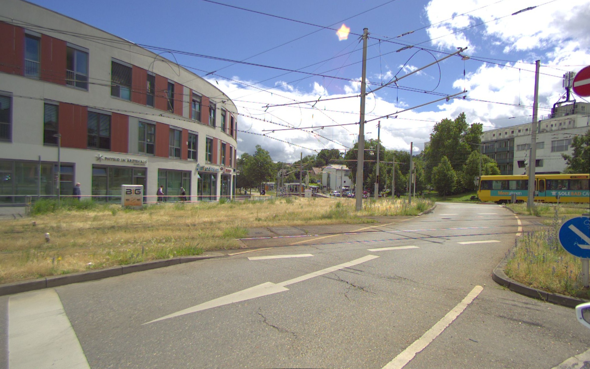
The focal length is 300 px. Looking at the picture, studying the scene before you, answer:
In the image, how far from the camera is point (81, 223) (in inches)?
435

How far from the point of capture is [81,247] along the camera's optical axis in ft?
24.2

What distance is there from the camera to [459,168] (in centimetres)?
7203

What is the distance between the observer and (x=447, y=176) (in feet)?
212

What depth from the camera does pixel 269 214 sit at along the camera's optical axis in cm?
1398

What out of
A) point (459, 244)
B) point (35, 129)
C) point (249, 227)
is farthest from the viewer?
point (35, 129)

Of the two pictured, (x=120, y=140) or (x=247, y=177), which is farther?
(x=247, y=177)

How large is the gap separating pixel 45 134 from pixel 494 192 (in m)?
44.3

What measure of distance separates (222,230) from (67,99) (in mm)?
18629

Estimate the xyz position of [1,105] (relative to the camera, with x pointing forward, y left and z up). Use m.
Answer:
(18.31, 17.90, 4.73)

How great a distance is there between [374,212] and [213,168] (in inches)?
923

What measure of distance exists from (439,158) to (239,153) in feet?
142

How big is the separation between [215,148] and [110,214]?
2246 centimetres

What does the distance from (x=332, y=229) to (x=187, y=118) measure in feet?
80.1

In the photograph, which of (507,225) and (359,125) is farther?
(359,125)

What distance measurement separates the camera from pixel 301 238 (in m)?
8.92

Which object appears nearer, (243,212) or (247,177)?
(243,212)

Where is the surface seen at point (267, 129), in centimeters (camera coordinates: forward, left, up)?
(2108, 206, 385)

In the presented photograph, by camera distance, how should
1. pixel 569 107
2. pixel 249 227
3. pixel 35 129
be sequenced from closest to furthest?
pixel 249 227, pixel 35 129, pixel 569 107

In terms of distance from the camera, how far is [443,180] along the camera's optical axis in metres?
64.9

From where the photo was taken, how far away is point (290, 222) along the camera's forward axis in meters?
12.3

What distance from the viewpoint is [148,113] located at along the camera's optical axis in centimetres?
2579

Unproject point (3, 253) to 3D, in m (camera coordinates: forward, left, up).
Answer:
(6.72, 6.53, -1.42)
